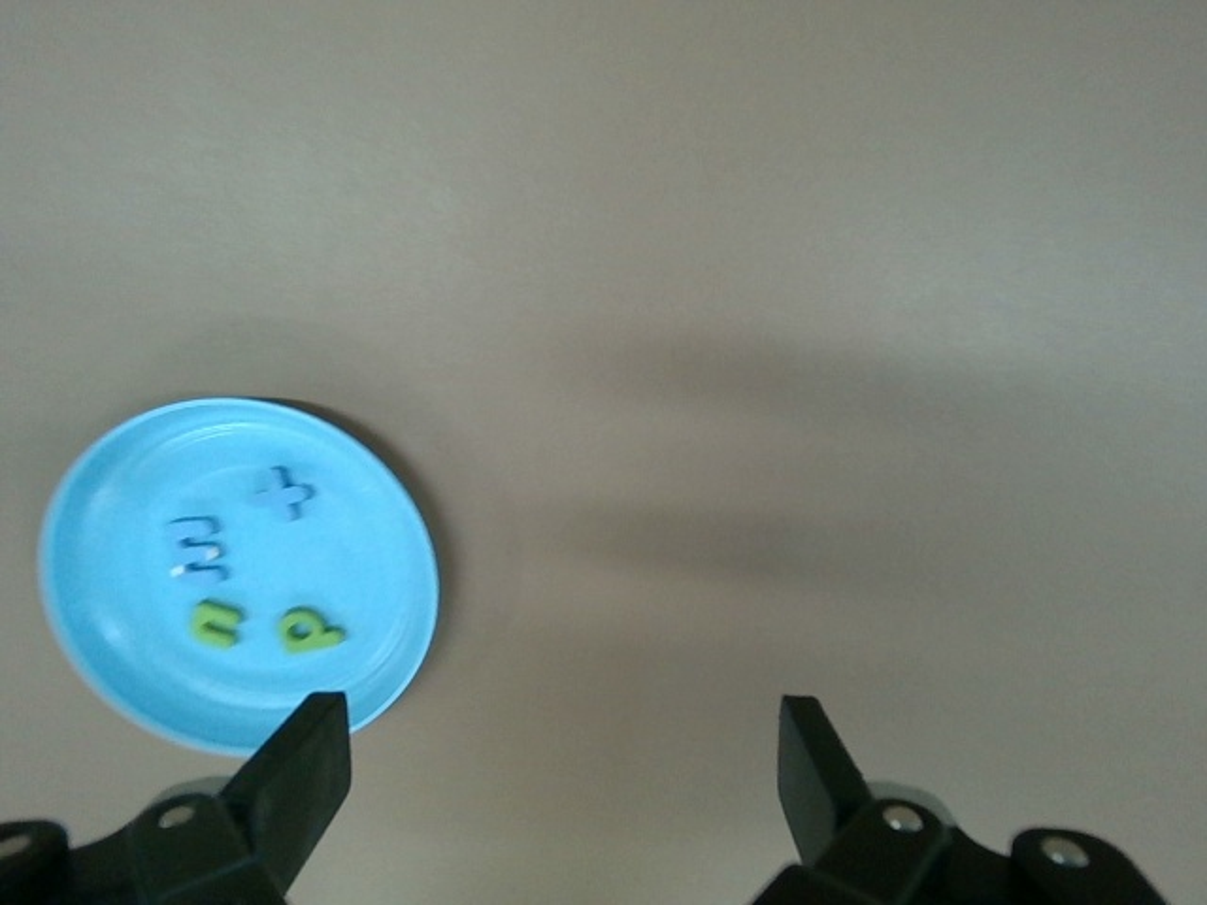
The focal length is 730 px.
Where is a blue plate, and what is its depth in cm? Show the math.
Pixel: (240, 564)
Endpoints: (47, 614), (427, 530)
Apparent span = sqrt((427 - 47)^2 + (614 - 530)^2) = 389 px
True span: about 20.0 cm
Depth = focal length * true span / apparent span = 730 * 20.0 / 389 = 37.5 cm
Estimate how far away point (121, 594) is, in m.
0.393
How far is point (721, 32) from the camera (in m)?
0.353
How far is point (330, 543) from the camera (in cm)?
39.7
